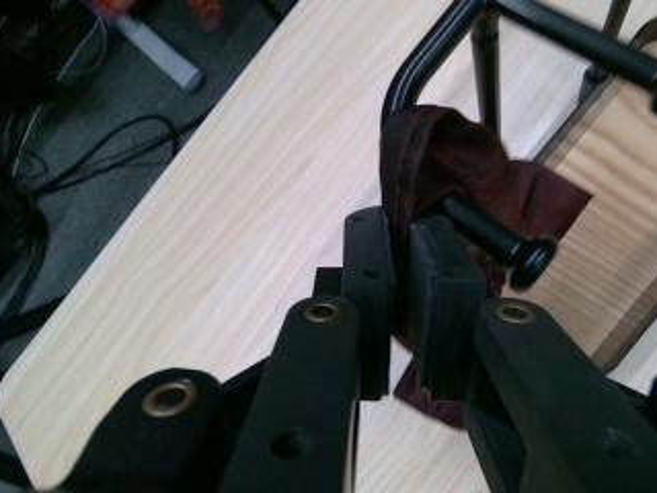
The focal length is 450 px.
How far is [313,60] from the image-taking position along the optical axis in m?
0.37

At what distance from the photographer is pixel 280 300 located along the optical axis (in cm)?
32.3

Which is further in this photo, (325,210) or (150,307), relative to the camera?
(150,307)

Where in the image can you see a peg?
(504, 239)

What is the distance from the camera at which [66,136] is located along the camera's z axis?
4.734 ft

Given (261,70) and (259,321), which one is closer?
(259,321)

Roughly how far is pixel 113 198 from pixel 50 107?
0.47 meters

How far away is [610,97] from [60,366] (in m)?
0.46

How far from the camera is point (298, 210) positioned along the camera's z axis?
1.102 feet

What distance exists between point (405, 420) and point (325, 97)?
24.3 centimetres

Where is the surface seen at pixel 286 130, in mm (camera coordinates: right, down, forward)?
(-33, -92, 359)

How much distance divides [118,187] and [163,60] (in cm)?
38.3

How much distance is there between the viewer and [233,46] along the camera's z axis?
1257 millimetres

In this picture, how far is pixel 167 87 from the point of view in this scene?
1.32m

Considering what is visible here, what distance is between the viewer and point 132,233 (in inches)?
15.71

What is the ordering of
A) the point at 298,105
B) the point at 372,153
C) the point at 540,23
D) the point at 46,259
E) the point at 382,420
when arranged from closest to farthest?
the point at 540,23
the point at 382,420
the point at 372,153
the point at 298,105
the point at 46,259

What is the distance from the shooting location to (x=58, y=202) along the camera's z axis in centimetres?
139.6

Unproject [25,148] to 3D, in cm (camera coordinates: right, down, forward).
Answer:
(-97.2, -31.4, 150.9)
